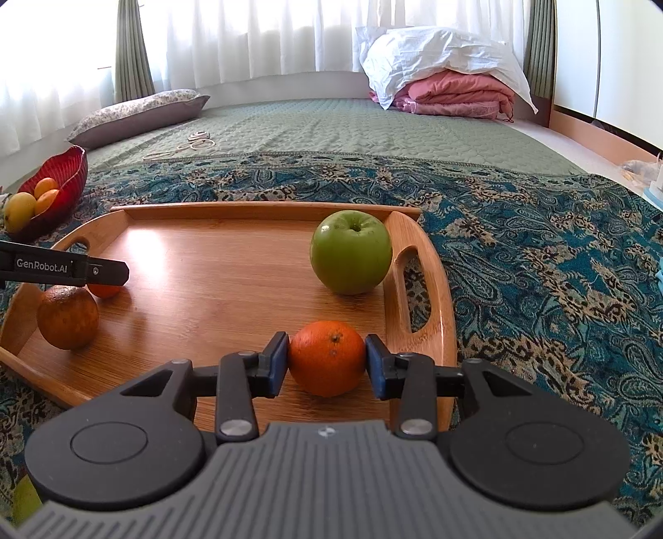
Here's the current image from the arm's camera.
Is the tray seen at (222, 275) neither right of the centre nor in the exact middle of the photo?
yes
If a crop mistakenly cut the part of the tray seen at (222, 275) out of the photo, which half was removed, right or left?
left
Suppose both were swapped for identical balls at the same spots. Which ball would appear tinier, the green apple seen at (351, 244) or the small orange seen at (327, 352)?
the green apple
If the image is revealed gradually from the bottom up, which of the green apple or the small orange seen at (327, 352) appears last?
the green apple
